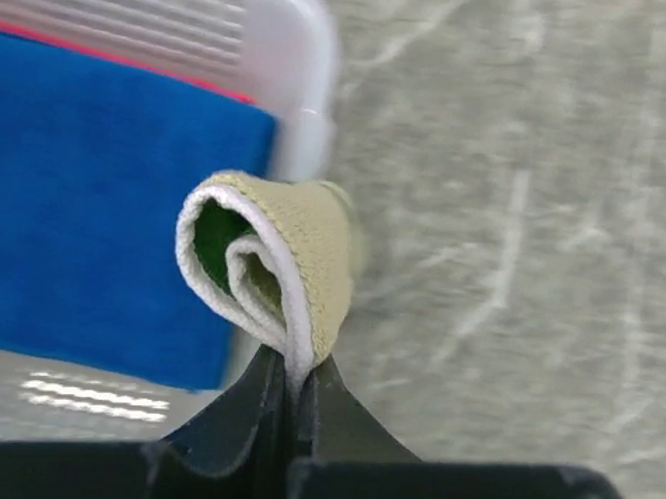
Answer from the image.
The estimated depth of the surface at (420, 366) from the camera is 0.391 m.
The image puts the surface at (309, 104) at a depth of 0.268 m.
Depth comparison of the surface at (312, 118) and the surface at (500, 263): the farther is the surface at (500, 263).
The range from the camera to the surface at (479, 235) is 0.396 m.
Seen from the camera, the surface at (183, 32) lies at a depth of 0.302 m.
